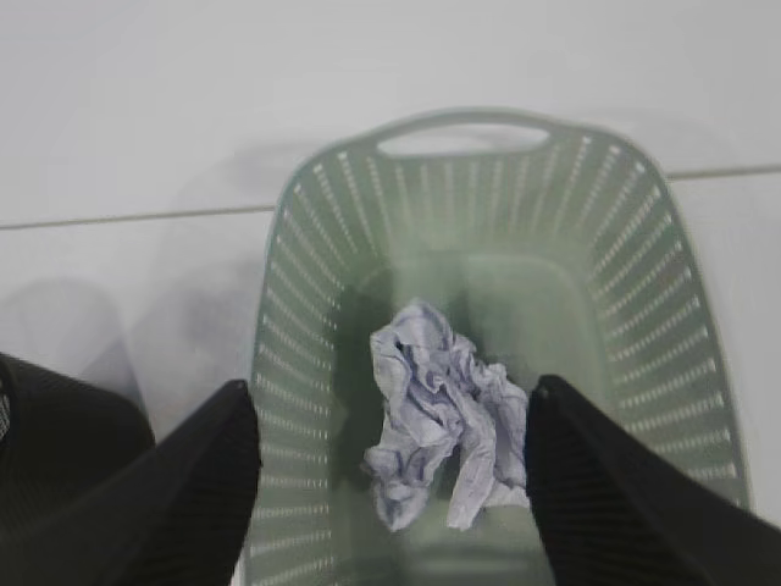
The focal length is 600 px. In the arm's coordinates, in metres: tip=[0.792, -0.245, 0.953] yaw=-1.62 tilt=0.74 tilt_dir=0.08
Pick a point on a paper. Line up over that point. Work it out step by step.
Paper: at (442, 416)
Going straight down, the gripper lands at: (417, 426)
Gap right in the image ~ 0.010 m
Gap up in the image ~ 0.004 m
Image right, in the arm's axes = (cos(yaw), sin(yaw)) = (cos(-1.62), sin(-1.62)) = (-0.049, -0.999)
Image up, in the arm's axes = (-sin(yaw), cos(yaw)) = (0.999, -0.049)
Move = gap right * image right + gap up * image up = 0.010 * (-0.049, -0.999) + 0.004 * (0.999, -0.049) = (0.004, -0.010) m
Target = tip + move = (0.792, -0.245) + (0.004, -0.010) = (0.796, -0.255) m
Distance to move = sqrt(0.004**2 + (-0.010)**2) = 0.011 m
Lined up before moving (within 0.02 m)? 0.011 < 0.02, so yes
